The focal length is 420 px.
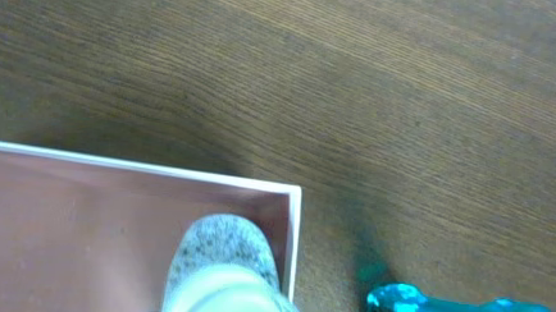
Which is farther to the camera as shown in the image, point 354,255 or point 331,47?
point 331,47

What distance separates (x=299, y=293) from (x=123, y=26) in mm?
214

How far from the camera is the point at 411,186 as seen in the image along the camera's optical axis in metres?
0.30

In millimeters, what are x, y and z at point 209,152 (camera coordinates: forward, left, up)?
(274, 46, 2)

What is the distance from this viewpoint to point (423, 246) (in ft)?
0.97

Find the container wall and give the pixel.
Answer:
[99, 159]

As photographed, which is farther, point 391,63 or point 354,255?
point 391,63

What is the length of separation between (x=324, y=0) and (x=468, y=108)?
0.14m

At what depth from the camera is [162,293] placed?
24.6cm

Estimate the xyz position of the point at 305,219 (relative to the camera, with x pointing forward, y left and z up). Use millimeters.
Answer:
(280, -18, -43)

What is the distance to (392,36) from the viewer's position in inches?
12.93

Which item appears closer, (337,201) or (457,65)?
(337,201)

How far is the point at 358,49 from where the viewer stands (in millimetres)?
318

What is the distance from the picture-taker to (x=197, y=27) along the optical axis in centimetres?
29.2

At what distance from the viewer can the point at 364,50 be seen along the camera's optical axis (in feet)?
1.05

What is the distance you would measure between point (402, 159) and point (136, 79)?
194 millimetres

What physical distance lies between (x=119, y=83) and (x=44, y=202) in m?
0.09

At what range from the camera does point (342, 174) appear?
293 millimetres
